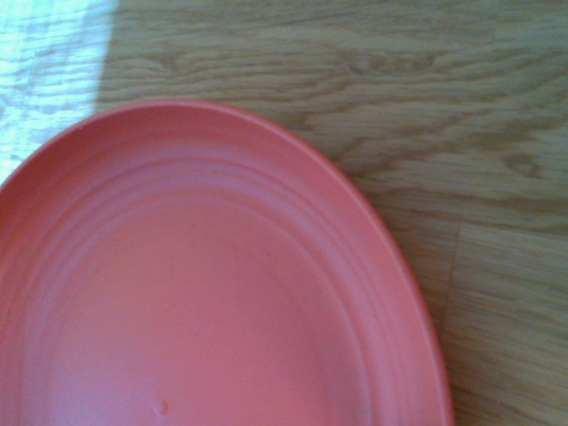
pixel (519, 249) distance from lens: 14.2 cm
depth at pixel (544, 148): 14.2 cm
Distance (pixel (519, 249), pixel (449, 297)): 2.2 cm
viewer distance to pixel (529, 143): 14.3 cm
pixel (540, 57) z distance from camera: 14.5 cm
pixel (461, 76) → pixel (544, 148) length: 3.0 cm
